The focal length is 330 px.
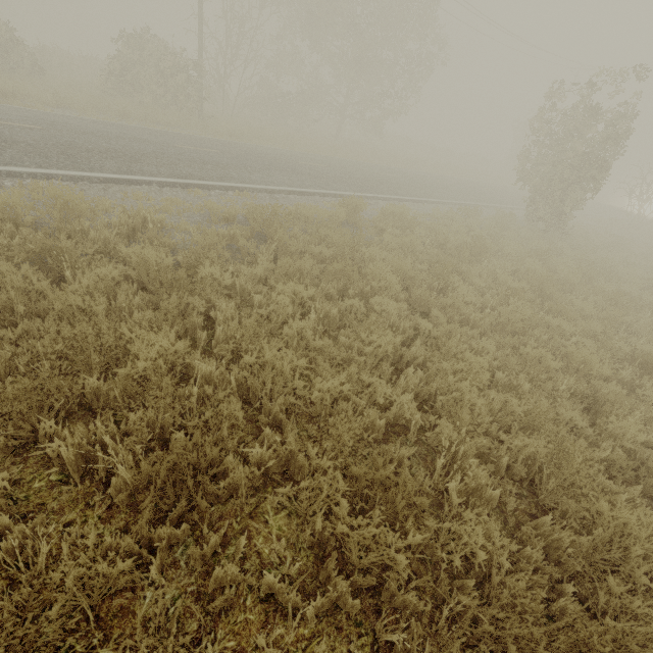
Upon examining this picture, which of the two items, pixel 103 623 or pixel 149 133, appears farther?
pixel 149 133

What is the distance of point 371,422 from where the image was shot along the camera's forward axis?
137 inches

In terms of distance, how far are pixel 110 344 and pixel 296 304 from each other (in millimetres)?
2405

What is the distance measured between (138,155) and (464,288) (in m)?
9.24

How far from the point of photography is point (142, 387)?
3.18 metres

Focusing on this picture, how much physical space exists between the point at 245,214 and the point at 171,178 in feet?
7.94

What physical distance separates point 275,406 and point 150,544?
1.43m

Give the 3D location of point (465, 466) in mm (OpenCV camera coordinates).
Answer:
(1365, 1375, 3199)

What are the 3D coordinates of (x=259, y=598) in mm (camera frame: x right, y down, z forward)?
(-457, 1861, 2234)

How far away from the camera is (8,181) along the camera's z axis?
6.24 meters

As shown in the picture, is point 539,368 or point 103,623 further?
point 539,368

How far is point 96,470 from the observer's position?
2535mm

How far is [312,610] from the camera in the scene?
82.0 inches

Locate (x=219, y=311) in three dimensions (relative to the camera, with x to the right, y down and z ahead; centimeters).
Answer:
(-146, -20, 447)

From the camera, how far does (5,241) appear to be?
4164 millimetres

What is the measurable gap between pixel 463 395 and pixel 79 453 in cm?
376

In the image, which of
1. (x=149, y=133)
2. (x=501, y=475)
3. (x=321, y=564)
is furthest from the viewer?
(x=149, y=133)

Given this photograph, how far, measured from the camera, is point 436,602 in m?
2.46

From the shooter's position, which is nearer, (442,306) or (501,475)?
(501,475)

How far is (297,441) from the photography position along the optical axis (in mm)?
3137

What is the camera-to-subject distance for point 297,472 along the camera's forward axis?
2896 mm

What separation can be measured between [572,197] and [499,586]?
15.2m

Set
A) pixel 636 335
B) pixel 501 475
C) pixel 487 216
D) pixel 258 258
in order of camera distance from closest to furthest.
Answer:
pixel 501 475 → pixel 258 258 → pixel 636 335 → pixel 487 216
